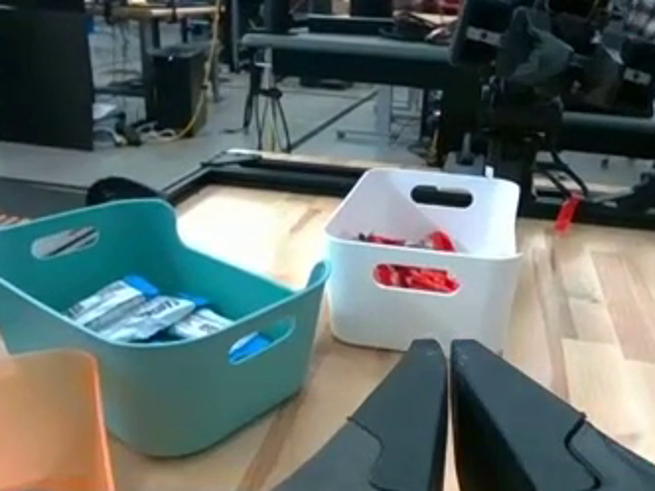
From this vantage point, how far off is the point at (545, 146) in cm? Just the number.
70

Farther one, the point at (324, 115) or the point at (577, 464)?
point at (324, 115)

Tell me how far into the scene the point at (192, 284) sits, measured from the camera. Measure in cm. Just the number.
48

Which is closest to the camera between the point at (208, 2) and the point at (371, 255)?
point at (371, 255)

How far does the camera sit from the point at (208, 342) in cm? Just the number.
31

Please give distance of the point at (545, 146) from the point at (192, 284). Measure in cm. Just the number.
43

